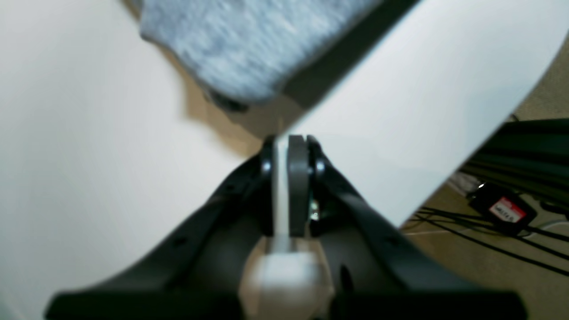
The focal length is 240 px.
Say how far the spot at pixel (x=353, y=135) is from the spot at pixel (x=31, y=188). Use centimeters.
About 24.3 cm.

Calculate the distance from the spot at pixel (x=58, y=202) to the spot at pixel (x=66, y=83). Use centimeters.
About 8.9 cm.

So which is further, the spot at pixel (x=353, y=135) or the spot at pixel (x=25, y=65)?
The spot at pixel (x=25, y=65).

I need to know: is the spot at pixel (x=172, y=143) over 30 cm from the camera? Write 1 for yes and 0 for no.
0

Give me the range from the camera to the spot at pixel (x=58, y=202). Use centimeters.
About 18.1 cm.

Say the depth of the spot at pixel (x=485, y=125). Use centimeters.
About 12.7 cm.

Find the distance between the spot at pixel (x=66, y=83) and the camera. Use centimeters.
About 16.7 cm.

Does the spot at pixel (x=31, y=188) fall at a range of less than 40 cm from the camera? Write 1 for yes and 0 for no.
1

